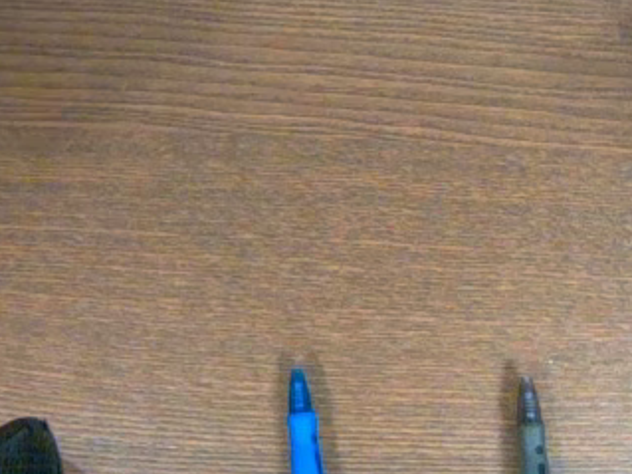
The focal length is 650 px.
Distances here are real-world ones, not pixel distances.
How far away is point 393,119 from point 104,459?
0.18 meters

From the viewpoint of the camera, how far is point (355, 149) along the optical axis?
0.27 metres

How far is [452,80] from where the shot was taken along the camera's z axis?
273 millimetres

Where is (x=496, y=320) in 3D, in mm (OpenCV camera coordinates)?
(74, 34, 256)

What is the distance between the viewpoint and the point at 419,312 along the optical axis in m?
0.26

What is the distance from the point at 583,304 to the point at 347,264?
0.321ft

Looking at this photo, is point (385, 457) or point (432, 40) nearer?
point (385, 457)

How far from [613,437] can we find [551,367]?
36mm

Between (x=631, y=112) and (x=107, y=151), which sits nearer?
(x=631, y=112)

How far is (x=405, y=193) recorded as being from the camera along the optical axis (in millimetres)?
268

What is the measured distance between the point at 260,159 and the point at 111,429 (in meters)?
0.12

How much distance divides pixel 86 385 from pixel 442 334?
0.15 metres

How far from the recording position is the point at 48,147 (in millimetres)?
289

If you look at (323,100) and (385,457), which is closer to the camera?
(385,457)

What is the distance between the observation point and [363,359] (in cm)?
26.0

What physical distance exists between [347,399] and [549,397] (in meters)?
0.08

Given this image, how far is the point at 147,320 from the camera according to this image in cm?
27.2

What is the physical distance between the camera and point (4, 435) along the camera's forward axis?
0.09 meters

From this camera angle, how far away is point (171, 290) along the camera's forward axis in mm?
273

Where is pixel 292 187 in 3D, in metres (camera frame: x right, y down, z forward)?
(-0.009, -0.021, 0.274)

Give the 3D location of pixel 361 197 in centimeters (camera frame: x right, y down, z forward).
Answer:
(2.0, -1.7, 27.0)
